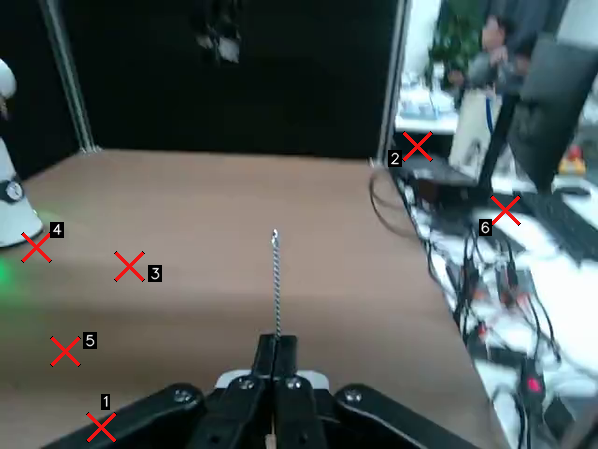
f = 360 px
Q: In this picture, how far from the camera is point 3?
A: I'd say 78.1 cm.
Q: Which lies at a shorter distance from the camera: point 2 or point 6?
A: Point 6.
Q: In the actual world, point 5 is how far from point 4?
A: My estimate is 37.6 cm.
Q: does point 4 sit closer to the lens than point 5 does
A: no
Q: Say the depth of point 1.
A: Looks like 8.9 cm.
